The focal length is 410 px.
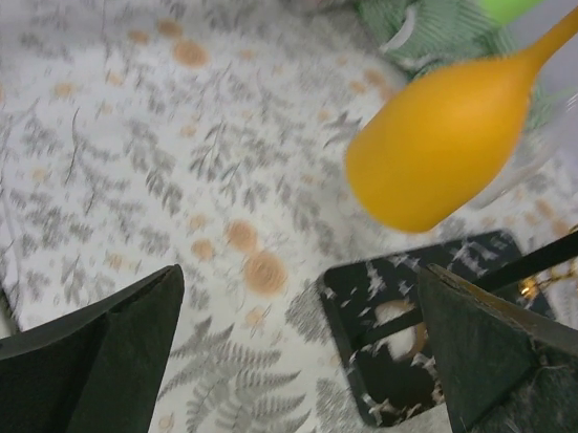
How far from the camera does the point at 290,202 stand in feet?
1.348

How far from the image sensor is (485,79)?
0.202m

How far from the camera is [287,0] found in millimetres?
544

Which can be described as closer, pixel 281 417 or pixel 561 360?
pixel 561 360

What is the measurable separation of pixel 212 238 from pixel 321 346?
134mm

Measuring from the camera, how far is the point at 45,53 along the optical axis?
0.396 m

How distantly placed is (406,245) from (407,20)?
14.73 inches

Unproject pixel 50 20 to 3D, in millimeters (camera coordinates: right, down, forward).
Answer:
(-237, -195, 416)

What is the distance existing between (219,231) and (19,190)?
0.528 feet

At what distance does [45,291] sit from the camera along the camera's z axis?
30.3cm

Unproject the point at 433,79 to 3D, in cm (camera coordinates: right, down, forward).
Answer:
(8.0, -7.6, 22.3)

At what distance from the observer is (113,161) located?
36.9cm

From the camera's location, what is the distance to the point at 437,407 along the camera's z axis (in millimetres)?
362

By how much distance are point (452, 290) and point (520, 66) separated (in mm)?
141

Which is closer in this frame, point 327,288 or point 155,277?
point 155,277

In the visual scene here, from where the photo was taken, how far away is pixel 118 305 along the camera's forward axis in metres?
0.105

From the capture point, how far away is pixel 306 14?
56.0 centimetres

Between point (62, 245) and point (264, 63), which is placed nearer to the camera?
point (62, 245)

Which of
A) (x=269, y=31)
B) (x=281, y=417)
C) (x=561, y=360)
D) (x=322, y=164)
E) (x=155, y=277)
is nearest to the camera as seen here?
(x=561, y=360)

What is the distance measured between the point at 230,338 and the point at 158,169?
6.51 inches

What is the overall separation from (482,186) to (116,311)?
7.86 inches

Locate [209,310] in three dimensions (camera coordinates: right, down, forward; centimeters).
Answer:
(-6.5, 7.7, 33.6)

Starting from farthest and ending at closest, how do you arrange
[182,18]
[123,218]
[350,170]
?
1. [182,18]
2. [123,218]
3. [350,170]
